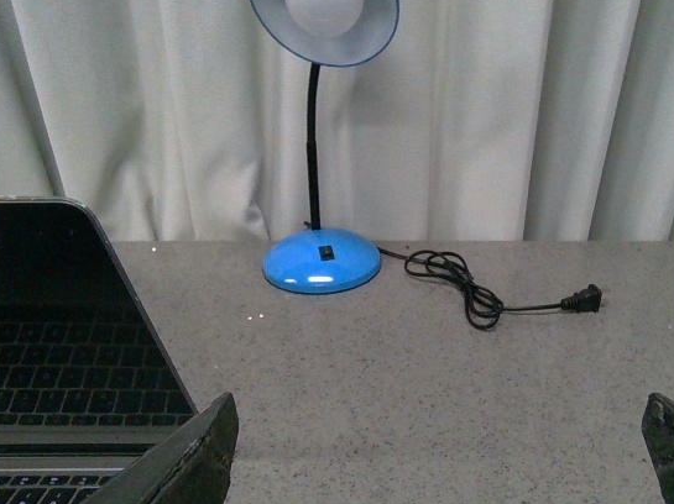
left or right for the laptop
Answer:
left
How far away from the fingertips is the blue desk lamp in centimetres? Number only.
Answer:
36.7
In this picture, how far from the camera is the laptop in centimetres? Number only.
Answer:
29.6
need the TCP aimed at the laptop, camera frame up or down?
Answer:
down
